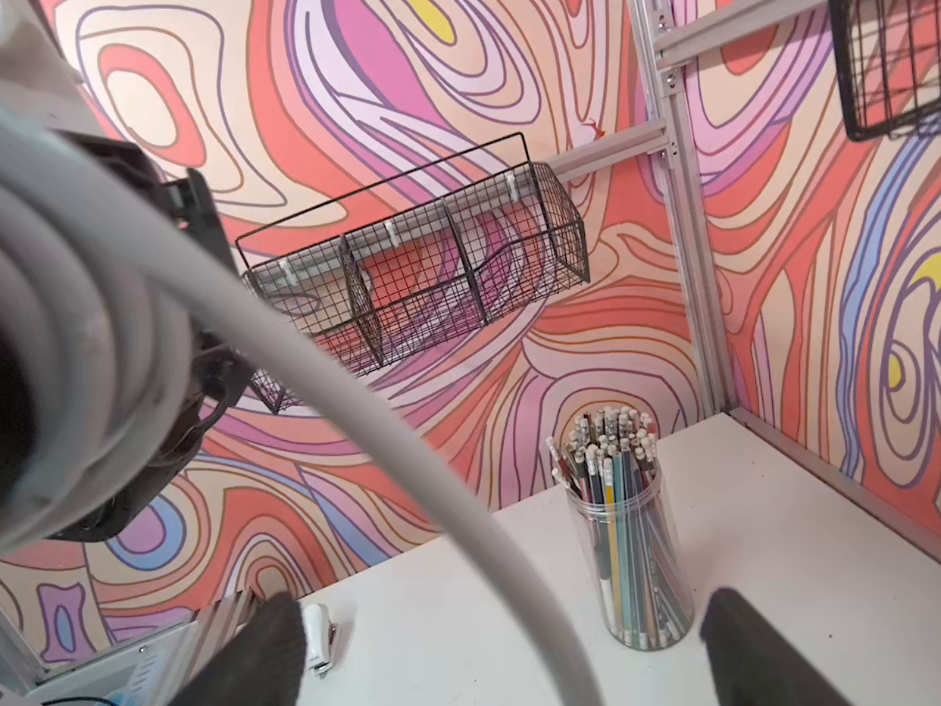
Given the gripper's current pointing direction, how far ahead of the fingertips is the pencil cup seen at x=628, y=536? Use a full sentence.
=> The approach-axis offset between the TCP and the pencil cup seen at x=628, y=536 is 24.0 cm.
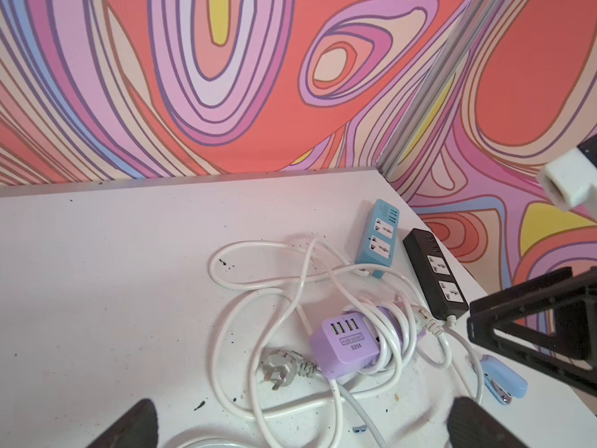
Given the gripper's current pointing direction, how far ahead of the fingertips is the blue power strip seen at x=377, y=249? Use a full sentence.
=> The approach-axis offset between the TCP and the blue power strip seen at x=377, y=249 is 37.3 cm.
